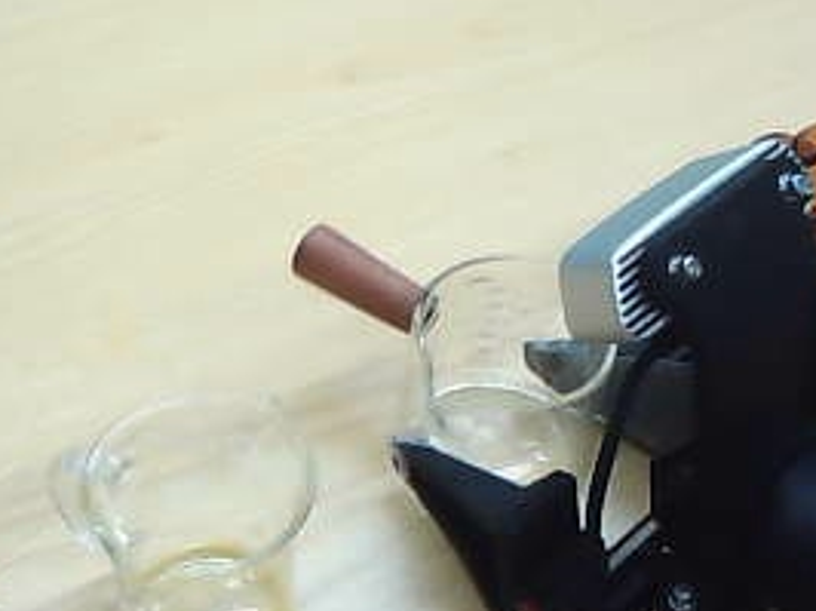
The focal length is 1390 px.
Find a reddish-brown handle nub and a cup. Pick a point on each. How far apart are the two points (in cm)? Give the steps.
Reddish-brown handle nub: at (345, 268), depth ≈ 43.4 cm
Cup: at (194, 489), depth ≈ 43.1 cm
Offset across the image ≈ 8.3 cm
Depth offset = 43.4 − 43.1 = 0.3 cm
Straight-line distance = √(offset across the image² + depth offset²) = √(8.3² + 0.3²) = 8.3 cm
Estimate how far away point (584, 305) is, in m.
0.328
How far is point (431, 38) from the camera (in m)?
0.613
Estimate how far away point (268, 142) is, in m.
0.558
